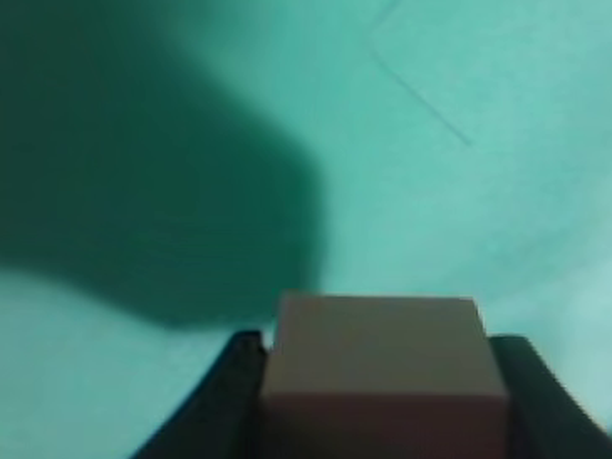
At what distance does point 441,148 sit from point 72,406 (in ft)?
0.277

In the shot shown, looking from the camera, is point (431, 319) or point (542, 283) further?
point (542, 283)

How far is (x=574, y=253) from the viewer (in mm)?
155

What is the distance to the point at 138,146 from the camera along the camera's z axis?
14.9 cm

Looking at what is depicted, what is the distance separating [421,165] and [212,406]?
65 mm

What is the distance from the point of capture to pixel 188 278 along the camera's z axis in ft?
0.514

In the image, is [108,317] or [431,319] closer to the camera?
[431,319]

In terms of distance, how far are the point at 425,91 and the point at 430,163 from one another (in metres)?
0.014

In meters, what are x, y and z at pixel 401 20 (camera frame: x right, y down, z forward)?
(0.017, -0.037, 0.142)

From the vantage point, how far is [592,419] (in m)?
0.096

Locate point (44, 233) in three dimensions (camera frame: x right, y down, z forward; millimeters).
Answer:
(-47, 0, 154)

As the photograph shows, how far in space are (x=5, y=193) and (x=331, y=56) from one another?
0.204ft

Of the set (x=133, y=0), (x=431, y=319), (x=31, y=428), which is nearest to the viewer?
(x=431, y=319)

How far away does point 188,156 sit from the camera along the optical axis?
0.491 ft

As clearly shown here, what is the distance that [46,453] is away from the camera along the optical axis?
16.7 cm

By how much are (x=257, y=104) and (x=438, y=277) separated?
0.047 metres

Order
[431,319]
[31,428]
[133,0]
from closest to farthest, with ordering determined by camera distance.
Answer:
1. [431,319]
2. [133,0]
3. [31,428]

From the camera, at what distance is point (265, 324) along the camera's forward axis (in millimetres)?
159

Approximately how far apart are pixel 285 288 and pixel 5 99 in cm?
6.0

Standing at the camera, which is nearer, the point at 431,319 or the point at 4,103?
the point at 431,319

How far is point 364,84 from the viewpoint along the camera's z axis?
14.6cm

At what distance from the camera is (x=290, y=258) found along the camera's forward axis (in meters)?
0.156

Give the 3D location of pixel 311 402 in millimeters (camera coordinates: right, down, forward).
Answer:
(1, 21, 101)
